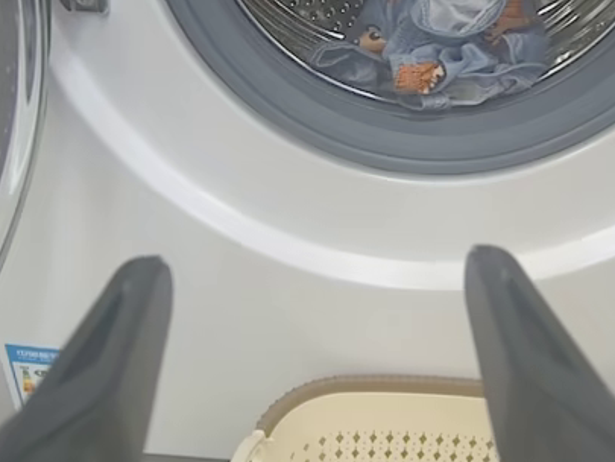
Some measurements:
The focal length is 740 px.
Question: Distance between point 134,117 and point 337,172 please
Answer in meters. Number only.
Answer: 0.133

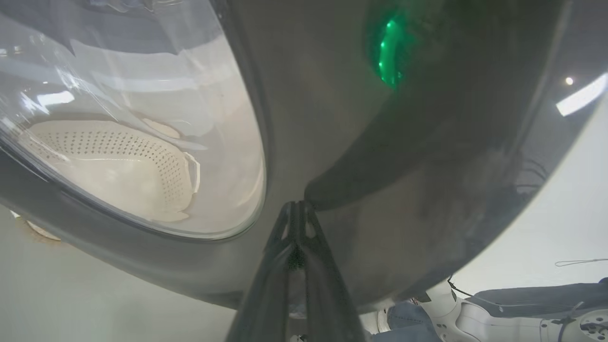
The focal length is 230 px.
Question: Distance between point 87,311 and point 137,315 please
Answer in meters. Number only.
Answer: 0.092

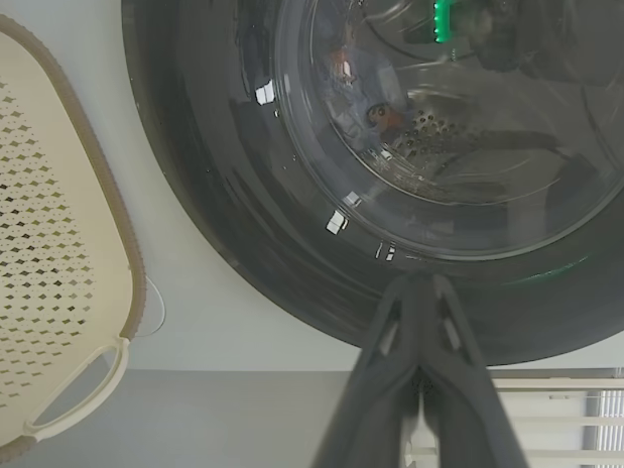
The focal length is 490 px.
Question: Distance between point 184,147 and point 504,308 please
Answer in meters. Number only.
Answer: 0.291

